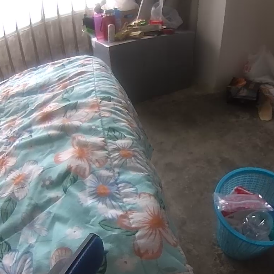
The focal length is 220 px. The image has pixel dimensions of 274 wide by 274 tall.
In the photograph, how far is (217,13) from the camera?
1.150m

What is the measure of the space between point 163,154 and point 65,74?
2.015 ft

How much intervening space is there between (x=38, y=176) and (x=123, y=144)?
12.2 cm

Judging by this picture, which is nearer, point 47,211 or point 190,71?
point 47,211

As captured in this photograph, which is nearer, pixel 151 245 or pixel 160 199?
pixel 151 245

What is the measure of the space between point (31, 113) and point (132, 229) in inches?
12.55

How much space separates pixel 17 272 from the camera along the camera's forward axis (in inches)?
6.98

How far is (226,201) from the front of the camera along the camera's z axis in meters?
0.495

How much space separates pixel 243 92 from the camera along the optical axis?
1.182 meters

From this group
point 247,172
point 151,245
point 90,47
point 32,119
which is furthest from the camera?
point 90,47

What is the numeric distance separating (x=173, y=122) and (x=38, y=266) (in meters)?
1.055

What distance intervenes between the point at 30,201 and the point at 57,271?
0.195m

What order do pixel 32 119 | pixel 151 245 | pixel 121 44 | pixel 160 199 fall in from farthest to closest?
1. pixel 121 44
2. pixel 32 119
3. pixel 160 199
4. pixel 151 245

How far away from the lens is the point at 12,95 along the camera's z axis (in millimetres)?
476

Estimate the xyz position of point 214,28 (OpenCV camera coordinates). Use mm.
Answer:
(443, -709, 1223)

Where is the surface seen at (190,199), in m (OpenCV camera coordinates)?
(0.197, 0.234, 0.775)

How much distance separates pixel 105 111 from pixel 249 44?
1336 mm

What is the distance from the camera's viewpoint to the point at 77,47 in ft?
7.457

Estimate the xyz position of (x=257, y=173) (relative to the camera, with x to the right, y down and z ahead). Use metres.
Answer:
(0.357, 0.102, 0.579)

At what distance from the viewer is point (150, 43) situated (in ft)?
3.834

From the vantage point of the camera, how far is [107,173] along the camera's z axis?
0.856 feet

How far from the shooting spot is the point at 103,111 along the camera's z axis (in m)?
0.355

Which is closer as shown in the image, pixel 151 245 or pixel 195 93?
pixel 151 245
